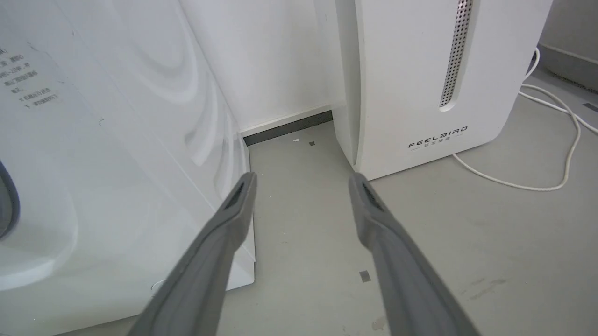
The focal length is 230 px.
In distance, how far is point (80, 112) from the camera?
18.7 cm

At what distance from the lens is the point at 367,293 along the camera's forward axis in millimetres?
427

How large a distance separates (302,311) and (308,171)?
1.216 feet

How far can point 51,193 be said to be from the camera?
0.25 meters

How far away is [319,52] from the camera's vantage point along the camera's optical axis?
26.97 inches

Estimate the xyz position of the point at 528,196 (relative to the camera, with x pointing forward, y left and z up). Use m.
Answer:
(0.473, -0.493, -0.065)

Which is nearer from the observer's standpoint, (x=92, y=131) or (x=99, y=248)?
(x=92, y=131)

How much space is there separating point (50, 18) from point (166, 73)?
0.635 ft

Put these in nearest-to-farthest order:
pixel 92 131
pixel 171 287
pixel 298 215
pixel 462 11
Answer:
pixel 171 287 → pixel 92 131 → pixel 462 11 → pixel 298 215

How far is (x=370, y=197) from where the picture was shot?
9.5 cm

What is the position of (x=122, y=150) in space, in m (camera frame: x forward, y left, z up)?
(0.217, 0.170, 0.016)

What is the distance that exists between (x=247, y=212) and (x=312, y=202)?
52.9cm

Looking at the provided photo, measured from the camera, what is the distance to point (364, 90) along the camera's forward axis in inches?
16.07

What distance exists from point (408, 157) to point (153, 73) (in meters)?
0.54

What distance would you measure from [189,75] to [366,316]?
0.57 metres

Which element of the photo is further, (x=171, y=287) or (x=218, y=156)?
(x=218, y=156)

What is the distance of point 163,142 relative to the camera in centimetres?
28.3

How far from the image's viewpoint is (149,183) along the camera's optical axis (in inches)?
9.75

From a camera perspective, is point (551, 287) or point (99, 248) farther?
point (551, 287)

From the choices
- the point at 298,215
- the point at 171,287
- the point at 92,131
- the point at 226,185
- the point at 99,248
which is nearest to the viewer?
the point at 171,287

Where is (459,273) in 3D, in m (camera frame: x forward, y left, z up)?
(0.411, -0.295, -0.196)

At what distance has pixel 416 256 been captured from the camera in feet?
0.23

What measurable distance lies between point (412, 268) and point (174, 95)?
15.65 inches
